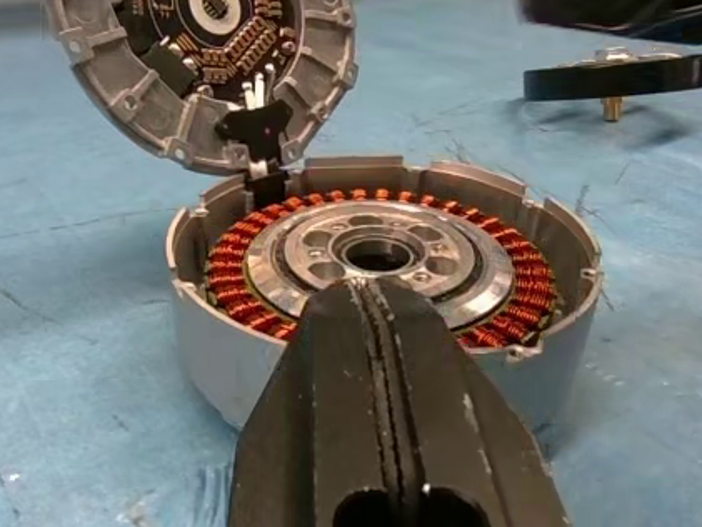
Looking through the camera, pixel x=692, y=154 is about 308 millimeters away.
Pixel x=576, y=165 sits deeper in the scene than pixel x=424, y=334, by 206 millimeters.
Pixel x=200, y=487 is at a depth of 128 millimeters.
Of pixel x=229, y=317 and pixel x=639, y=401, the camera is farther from pixel x=639, y=401.
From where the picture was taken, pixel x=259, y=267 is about 141 millimeters away.
